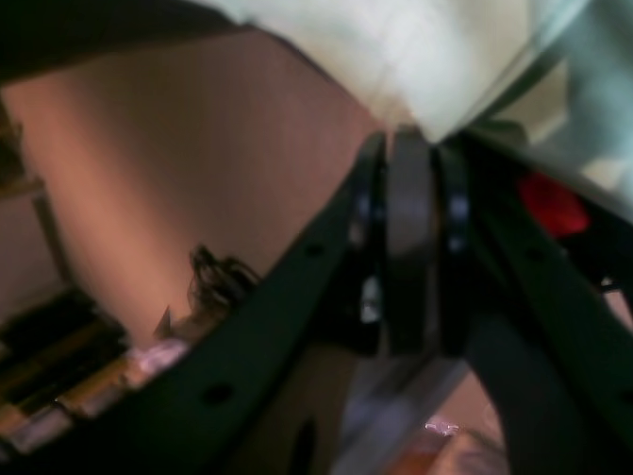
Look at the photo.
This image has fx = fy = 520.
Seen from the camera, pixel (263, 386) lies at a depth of six centimetres.
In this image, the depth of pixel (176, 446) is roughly six centimetres.
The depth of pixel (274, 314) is seven centimetres.
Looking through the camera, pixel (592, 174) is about eleven centimetres away.
